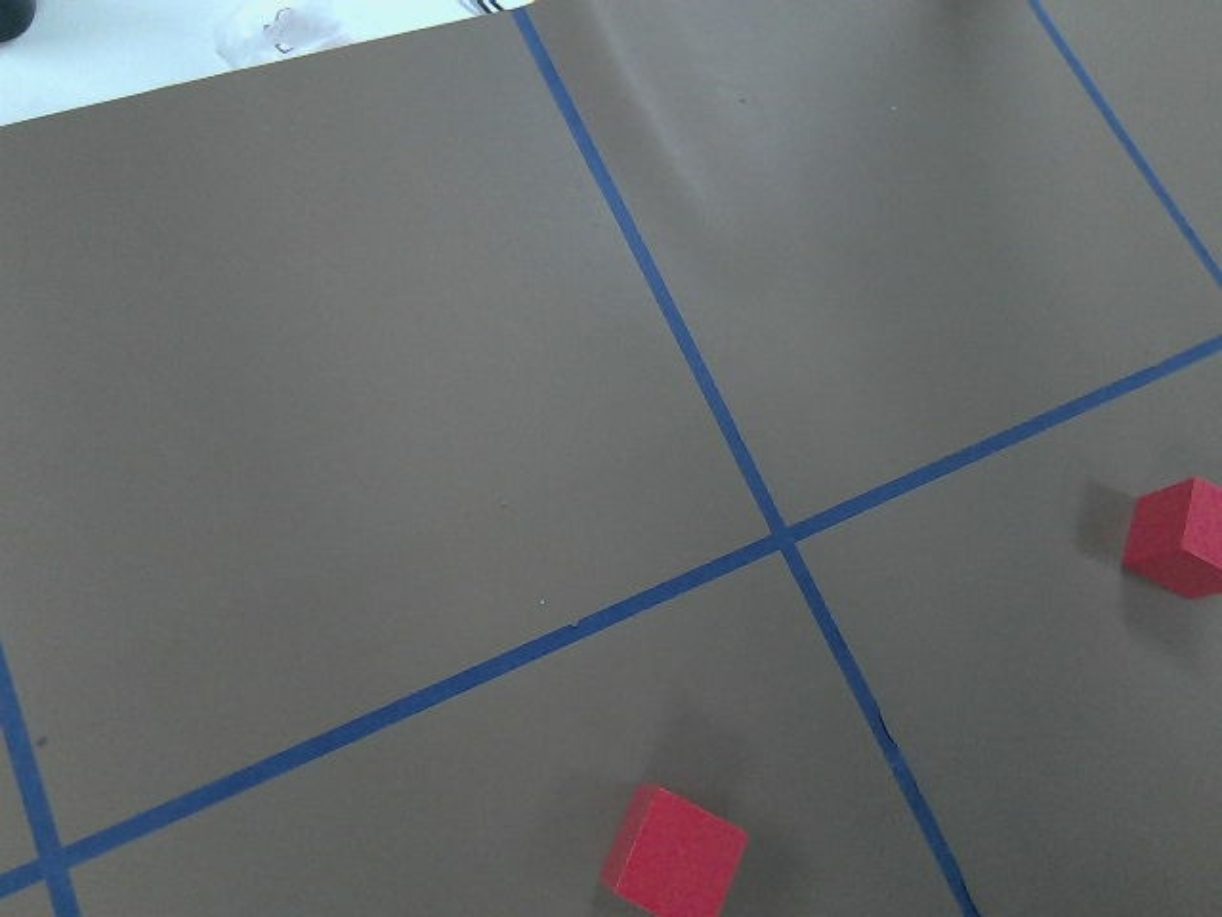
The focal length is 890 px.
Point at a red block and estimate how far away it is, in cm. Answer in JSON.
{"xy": [1173, 549], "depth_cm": 52.0}
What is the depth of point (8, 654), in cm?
43.4
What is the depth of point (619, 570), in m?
0.50
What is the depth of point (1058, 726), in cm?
51.6
